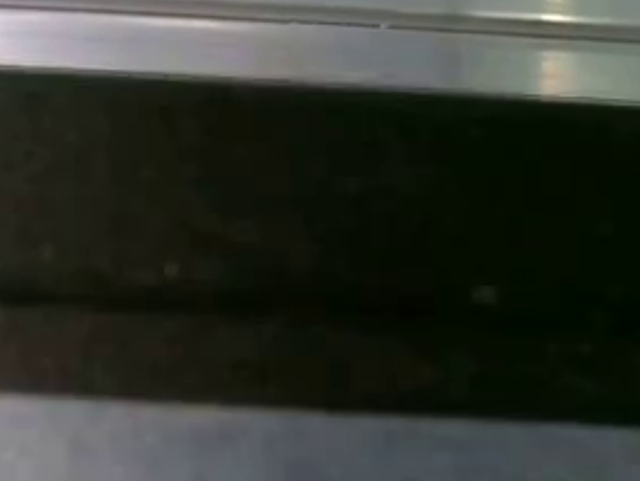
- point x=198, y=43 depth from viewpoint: 0.21 m
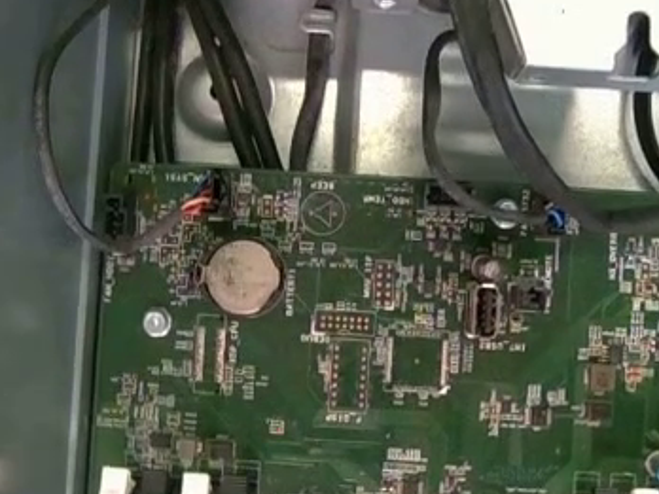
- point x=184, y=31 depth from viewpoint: 0.23 m
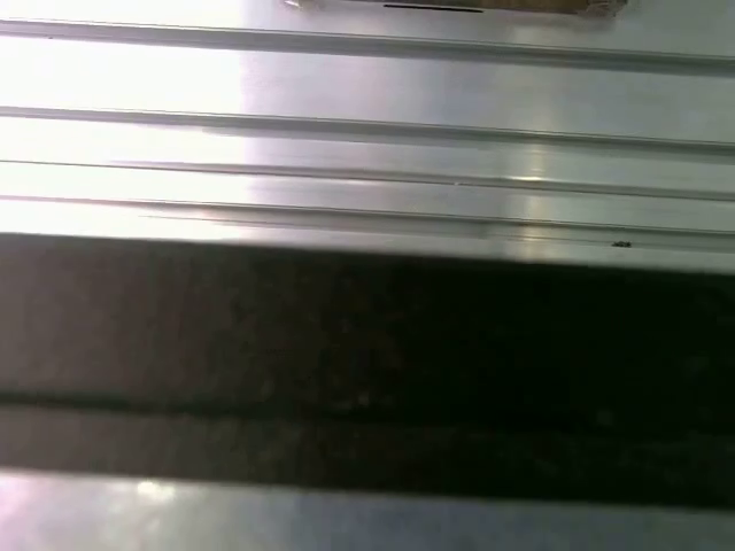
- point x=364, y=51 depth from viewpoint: 0.20 m
